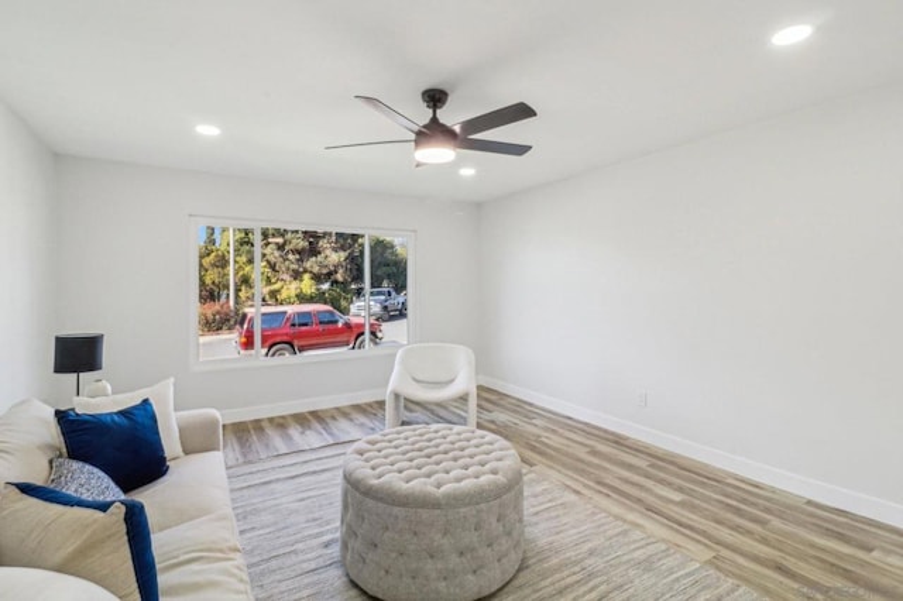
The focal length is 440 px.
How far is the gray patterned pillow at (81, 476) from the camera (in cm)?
158.8
